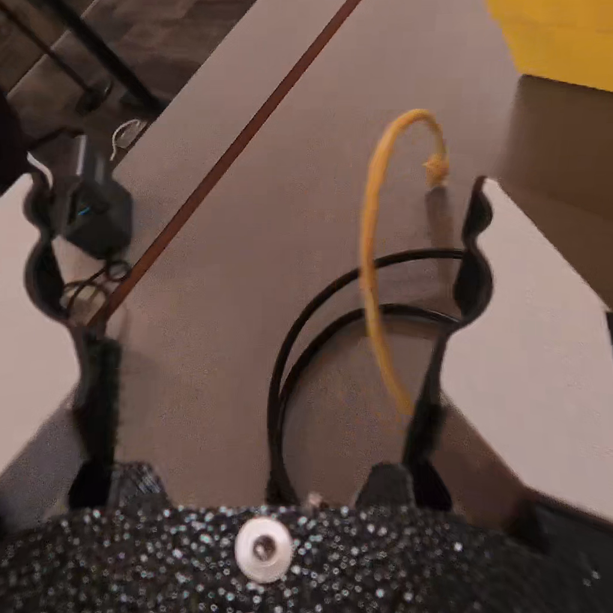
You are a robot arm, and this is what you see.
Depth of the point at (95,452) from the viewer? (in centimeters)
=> 34.6 cm
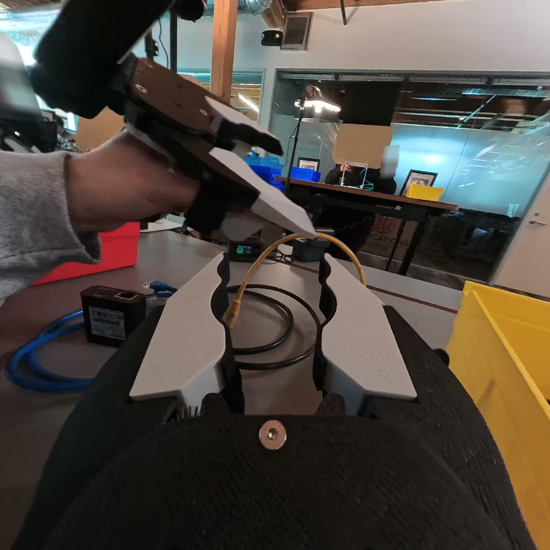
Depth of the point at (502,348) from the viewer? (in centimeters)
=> 13.9 cm
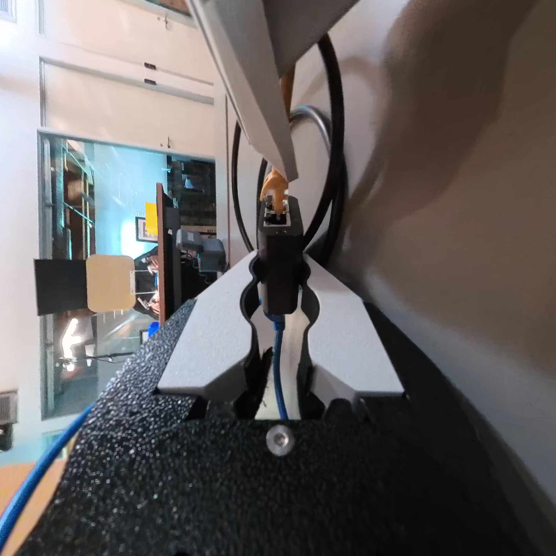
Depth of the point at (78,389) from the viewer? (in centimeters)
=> 320.6 cm
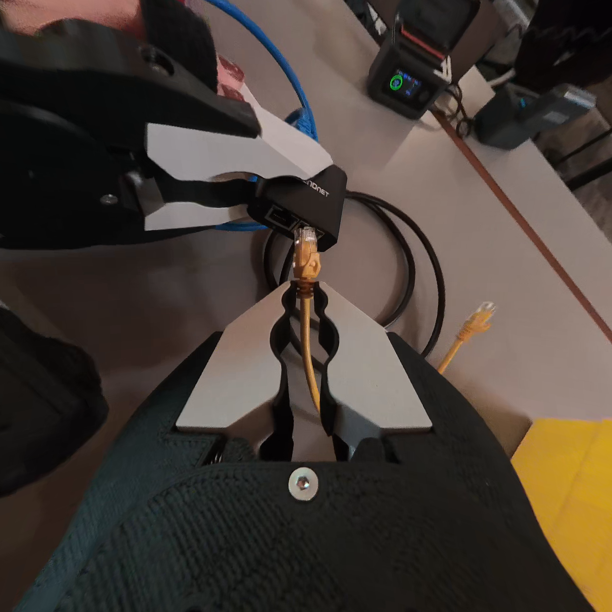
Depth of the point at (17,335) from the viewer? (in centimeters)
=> 6.3 cm
